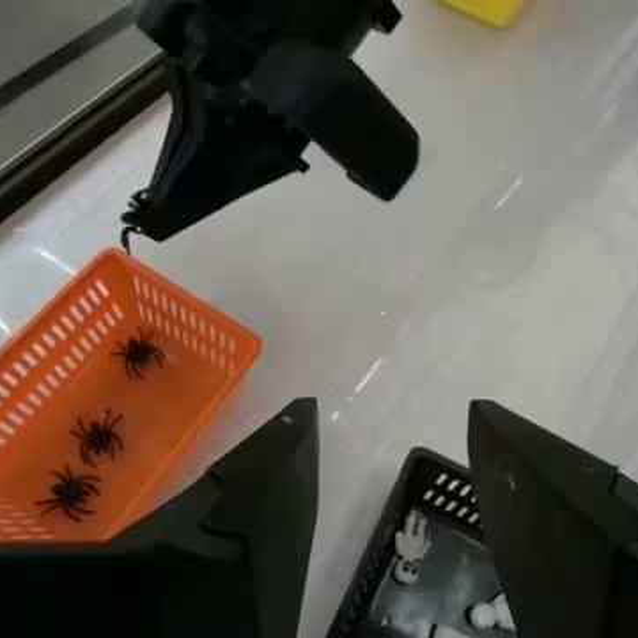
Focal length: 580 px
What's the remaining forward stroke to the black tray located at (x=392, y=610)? About 13.4 cm.
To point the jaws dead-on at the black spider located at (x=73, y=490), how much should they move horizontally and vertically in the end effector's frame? Approximately 16.1 cm to the left and 14.0 cm down.
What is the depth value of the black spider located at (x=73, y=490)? Around 31.8 cm.
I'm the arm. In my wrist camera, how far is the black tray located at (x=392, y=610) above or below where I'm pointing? Move 18.9 cm down.
